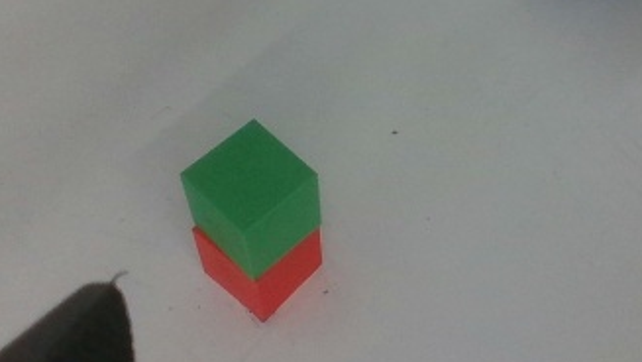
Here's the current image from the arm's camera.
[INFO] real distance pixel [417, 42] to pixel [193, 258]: 21.8 cm
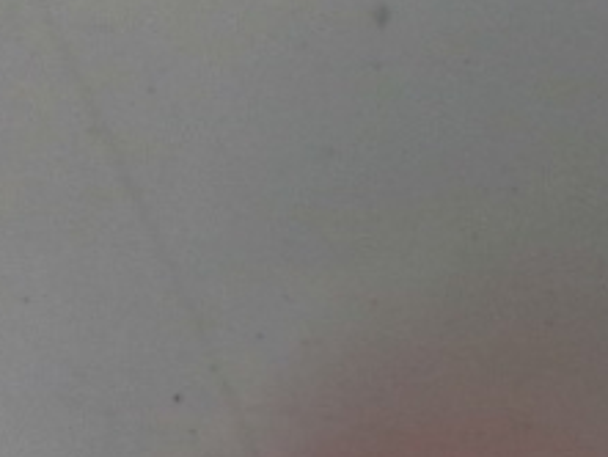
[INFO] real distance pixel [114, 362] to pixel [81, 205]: 1.7 cm
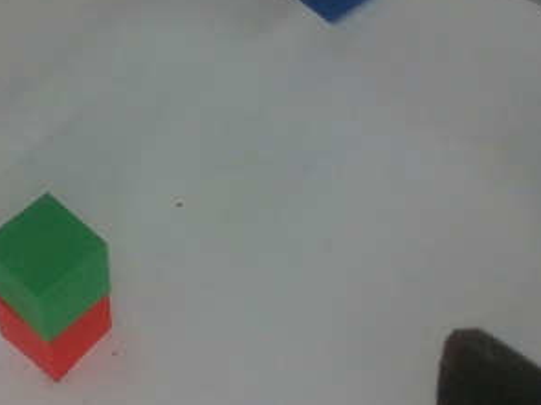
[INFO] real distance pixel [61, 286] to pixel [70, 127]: 21.4 cm
